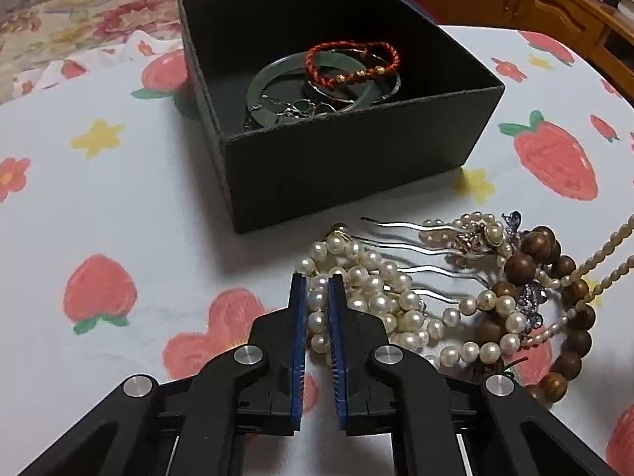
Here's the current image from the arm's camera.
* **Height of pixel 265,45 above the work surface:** 1.8 centimeters.
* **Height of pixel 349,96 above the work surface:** 1.6 centimeters.
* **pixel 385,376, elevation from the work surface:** 5.2 centimeters.
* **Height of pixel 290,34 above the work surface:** 2.3 centimeters.
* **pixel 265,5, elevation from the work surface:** 4.4 centimeters.
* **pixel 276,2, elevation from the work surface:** 4.6 centimeters.
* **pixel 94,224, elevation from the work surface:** 0.0 centimeters.
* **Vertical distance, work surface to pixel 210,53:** 2.0 centimeters.
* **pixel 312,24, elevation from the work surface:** 2.9 centimeters.
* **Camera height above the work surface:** 13.4 centimeters.
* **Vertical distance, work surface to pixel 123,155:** 0.0 centimeters.
